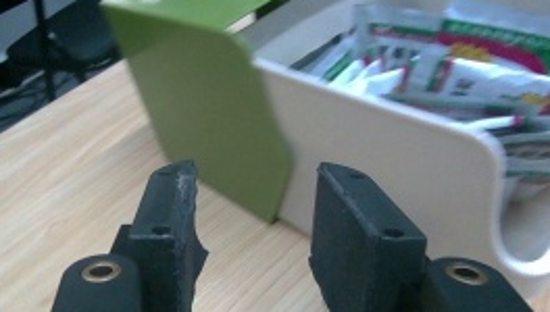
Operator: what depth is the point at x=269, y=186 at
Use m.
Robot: 0.25 m
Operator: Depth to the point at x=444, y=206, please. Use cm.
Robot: 17 cm
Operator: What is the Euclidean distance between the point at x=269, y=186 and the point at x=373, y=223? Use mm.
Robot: 174 mm
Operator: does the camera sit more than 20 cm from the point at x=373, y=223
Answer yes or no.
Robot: no
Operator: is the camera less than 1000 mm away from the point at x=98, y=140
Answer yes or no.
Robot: yes
